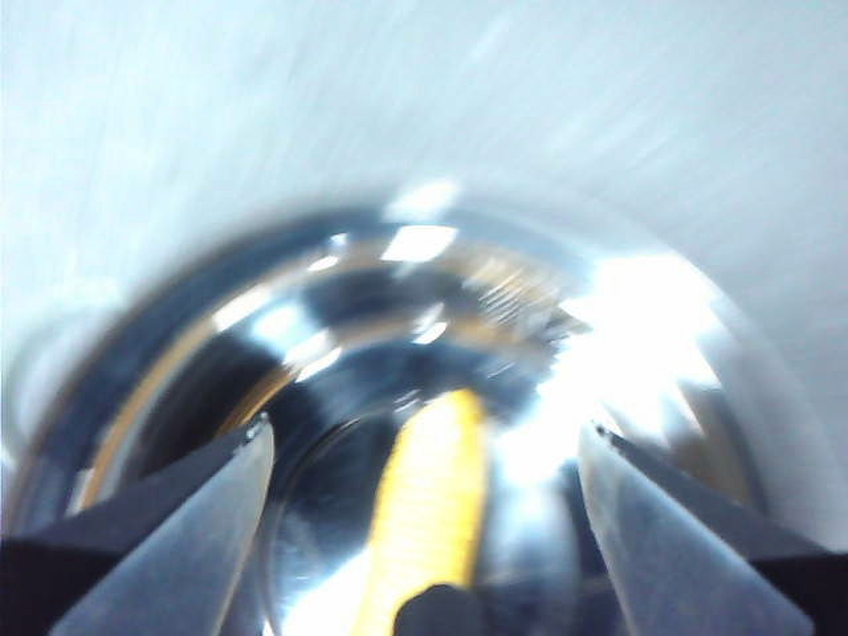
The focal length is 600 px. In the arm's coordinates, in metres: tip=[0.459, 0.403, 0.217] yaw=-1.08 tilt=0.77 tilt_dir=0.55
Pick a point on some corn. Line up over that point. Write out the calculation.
Corn: at (431, 509)
Spot straight below the gripper: (454, 515)
Error right in the picture ≈ -0.009 m
Error up in the picture ≈ 0.002 m
Picture right, in the arm's axes = (cos(yaw), sin(yaw)) = (cos(-1.08), sin(-1.08)) = (0.471, -0.882)
Picture up, in the arm's axes = (-sin(yaw), cos(yaw)) = (0.882, 0.471)
Move = error right * picture right + error up * picture up = -0.009 * (0.471, -0.882) + 0.002 * (0.882, 0.471) = (-0.002, 0.009) m
New position = tip + move = (0.459, 0.403) + (-0.002, 0.009) = (0.457, 0.412) m
Distance to move = sqrt((-0.002)^2 + 0.009^2) = 0.009 m
Lined up before moving (within 0.02 m)? 0.009 < 0.02, so yes
